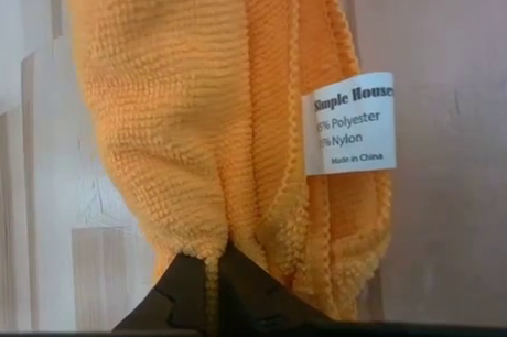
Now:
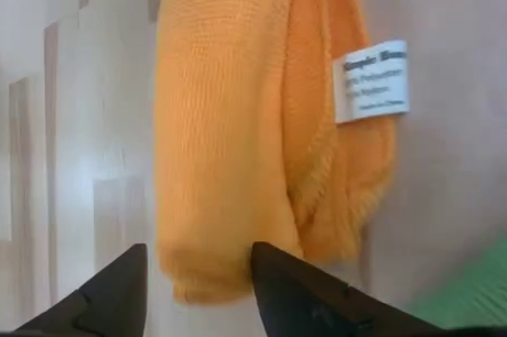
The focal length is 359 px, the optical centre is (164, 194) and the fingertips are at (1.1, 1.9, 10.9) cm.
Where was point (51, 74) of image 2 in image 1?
[28, 110]
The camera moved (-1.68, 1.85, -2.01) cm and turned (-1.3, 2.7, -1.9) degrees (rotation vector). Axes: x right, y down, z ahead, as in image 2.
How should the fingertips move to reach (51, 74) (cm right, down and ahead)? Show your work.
Same point in image 1: (28, 110)
Lens distortion: small
Without the rotation = (28, 110) rotated by (1.3, -2.7, 1.9) degrees = (11, 95)
Parallax in x = 11 - 51 = -40 px
Pixels from centre = 11 - 164 = -153 px
Depth = (focal length * move right - pixels from centre * move ahead) / parallax = (359 * (-1.68) - (-153) * (-2.01)) / (-40) = (-603.12 - 307.53) / (-40) = -910.65 / (-40) = 22.8 cm
Right of the camera = (x - centre x) * depth / focal length = (51 - 164) * 22.8 / 359 = -7.2 cm
Down from the camera = (y - centre y) * depth / focal length = (74 - 194) * 22.8 / 359 = -7.6 cm
Offset = (right, down, depth) - fingertips = (-7.2, -7.6, 22.8) - (1.1, 1.9, 10.9) = (-8.3, -9.5, 11.9) cm
Between the fingers? no
